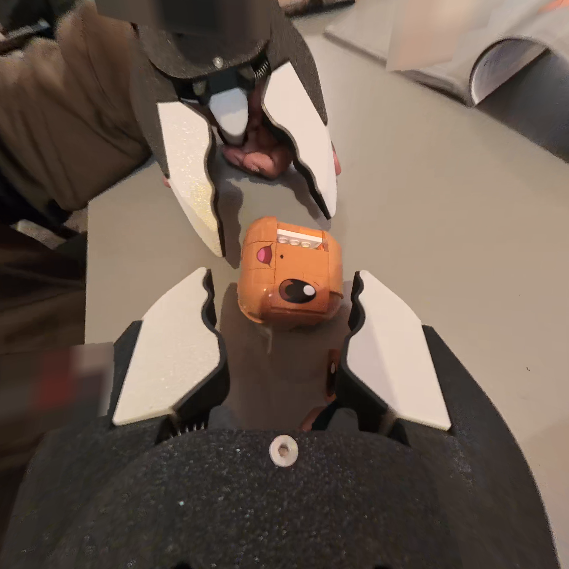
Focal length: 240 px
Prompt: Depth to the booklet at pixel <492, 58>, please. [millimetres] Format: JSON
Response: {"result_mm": 178}

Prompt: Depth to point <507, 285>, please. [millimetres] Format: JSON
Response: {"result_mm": 153}

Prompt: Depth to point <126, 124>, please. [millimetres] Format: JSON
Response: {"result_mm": 225}

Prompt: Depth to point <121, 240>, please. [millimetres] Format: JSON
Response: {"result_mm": 243}

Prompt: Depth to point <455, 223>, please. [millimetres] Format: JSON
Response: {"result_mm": 172}

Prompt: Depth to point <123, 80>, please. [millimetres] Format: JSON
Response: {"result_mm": 199}

